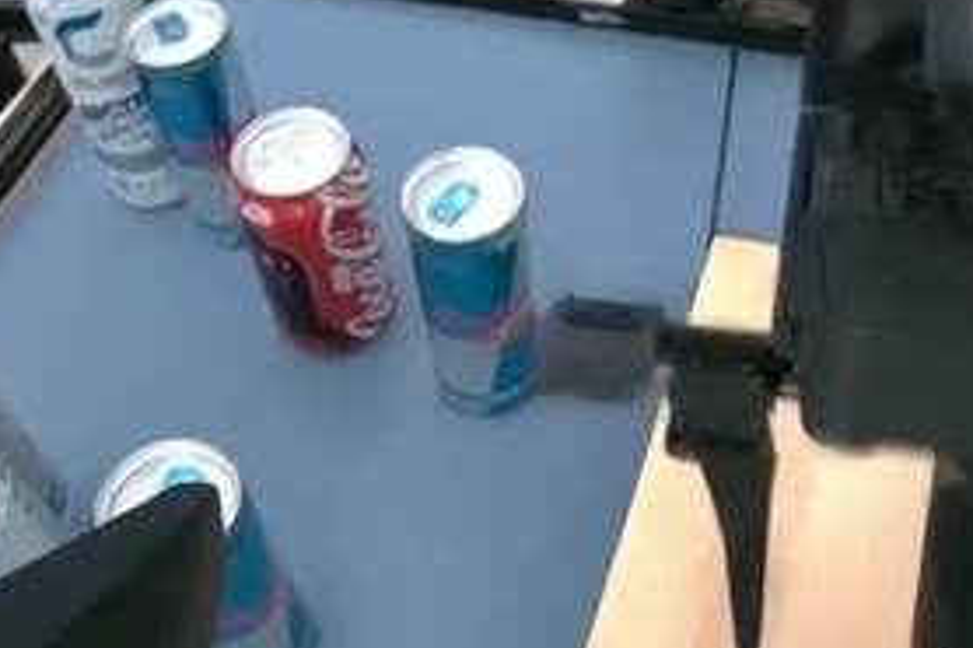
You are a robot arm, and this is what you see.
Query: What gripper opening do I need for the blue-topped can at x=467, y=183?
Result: 0.049 meters
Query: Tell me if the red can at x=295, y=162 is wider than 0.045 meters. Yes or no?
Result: yes
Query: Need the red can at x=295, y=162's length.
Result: 0.130 meters
